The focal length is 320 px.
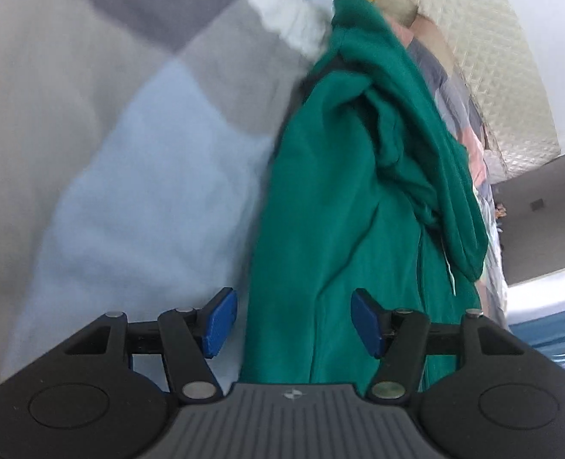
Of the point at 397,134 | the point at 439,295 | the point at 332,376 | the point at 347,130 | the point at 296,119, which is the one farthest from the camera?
the point at 439,295

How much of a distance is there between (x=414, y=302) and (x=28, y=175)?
1.149 feet

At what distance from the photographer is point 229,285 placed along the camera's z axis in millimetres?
184

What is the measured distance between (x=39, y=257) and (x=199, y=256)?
8.7 centimetres

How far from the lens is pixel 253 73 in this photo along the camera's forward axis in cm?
27.2

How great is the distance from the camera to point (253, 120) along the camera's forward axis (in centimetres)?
24.9

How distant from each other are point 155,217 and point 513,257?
2.018 metres

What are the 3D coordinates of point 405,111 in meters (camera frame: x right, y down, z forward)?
(0.146, -0.141, 0.347)

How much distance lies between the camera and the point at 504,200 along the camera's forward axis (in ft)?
5.167

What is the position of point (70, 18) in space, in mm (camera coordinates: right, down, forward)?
(-142, -137, 143)

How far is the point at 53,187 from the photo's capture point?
126 mm

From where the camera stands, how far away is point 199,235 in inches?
6.99

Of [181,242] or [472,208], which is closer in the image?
[181,242]

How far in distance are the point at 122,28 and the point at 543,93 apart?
5.271ft

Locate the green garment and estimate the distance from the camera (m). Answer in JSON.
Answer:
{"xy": [338, 226], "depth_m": 0.231}

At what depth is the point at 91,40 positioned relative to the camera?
153 millimetres

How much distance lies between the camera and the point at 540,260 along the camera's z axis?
1.396 metres

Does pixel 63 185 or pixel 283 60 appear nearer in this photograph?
pixel 63 185

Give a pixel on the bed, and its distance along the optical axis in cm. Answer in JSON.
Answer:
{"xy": [146, 192], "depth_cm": 16.0}
